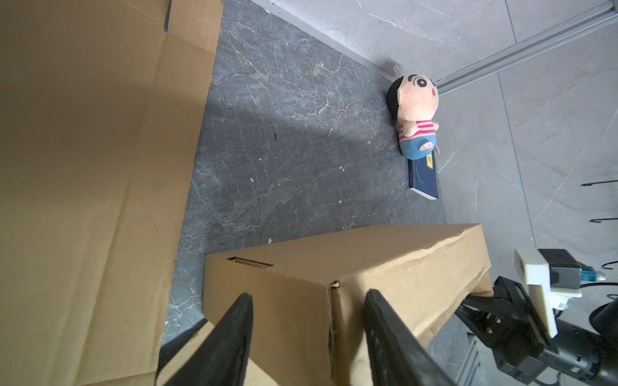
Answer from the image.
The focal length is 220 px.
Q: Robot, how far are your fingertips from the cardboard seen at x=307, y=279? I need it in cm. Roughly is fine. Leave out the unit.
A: 1
